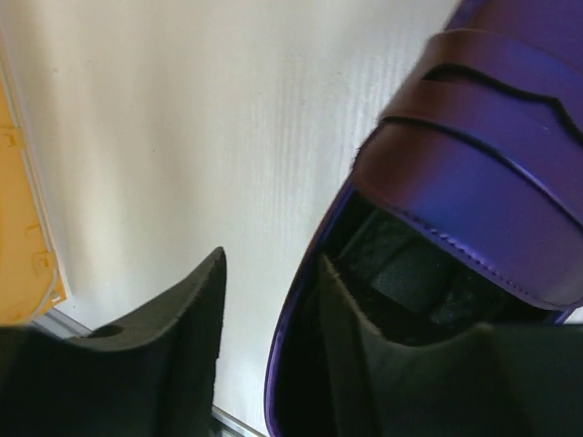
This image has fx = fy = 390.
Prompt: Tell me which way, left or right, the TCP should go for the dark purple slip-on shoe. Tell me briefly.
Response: Right, that's it.

